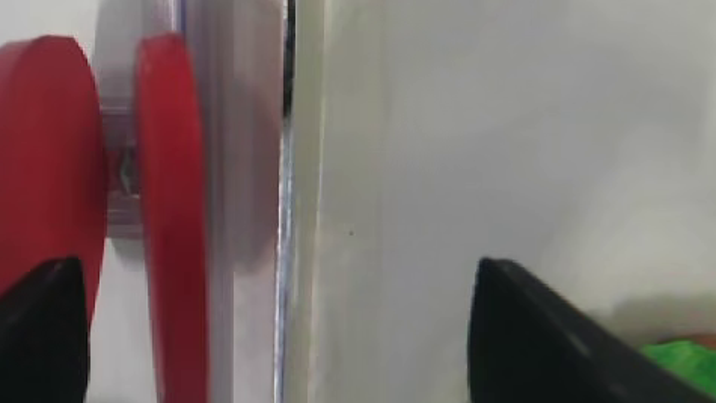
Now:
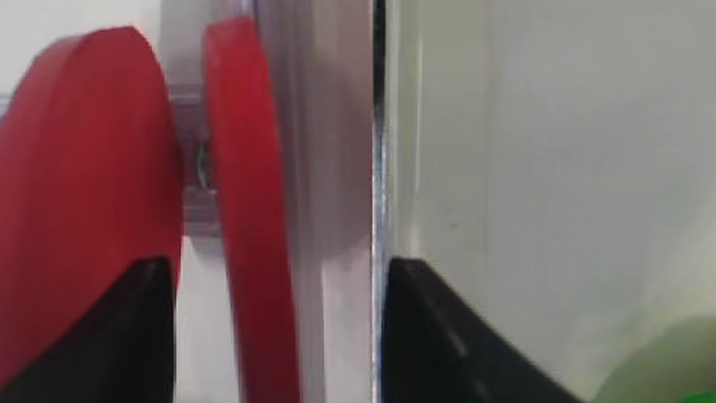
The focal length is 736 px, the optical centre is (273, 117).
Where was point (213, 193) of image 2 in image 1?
[135, 198]
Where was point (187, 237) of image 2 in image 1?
[109, 239]
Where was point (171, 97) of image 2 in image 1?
[101, 107]
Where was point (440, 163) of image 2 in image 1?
[339, 176]
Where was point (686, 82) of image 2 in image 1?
[541, 112]
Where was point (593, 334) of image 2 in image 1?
hidden
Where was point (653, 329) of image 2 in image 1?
hidden
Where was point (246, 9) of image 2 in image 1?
[174, 33]
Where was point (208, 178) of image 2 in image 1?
[132, 183]
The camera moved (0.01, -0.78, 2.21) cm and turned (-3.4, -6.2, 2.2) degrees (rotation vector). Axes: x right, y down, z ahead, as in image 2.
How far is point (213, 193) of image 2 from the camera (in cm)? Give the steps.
In image 1: (135, 198)
Lens distortion: small
With the camera's turn undone = (135, 198) rotated by (3.4, 6.2, -2.2) degrees = (219, 157)
Shift in y = 157 - 193 = -36 px
Pixels from centre = 157 - 117 = 40 px
Depth = (focal length * move down - pixels from centre * move ahead) / shift = (736 * (-0.78) - 40 * 2.21) / (-36) = (-574.08 - 88.4) / (-36) = -662.48 / (-36) = 18.4 cm
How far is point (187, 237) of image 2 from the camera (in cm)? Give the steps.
In image 1: (109, 239)
Lens distortion: small
With the camera's turn undone = (109, 239) rotated by (3.4, 6.2, -2.2) degrees = (196, 197)
Shift in y = 197 - 237 = -40 px
Pixels from centre = 197 - 117 = 80 px
Depth = (focal length * move down - pixels from centre * move ahead) / shift = (736 * (-0.78) - 80 * 2.21) / (-40) = (-574.08 - 176.8) / (-40) = -750.88 / (-40) = 18.8 cm
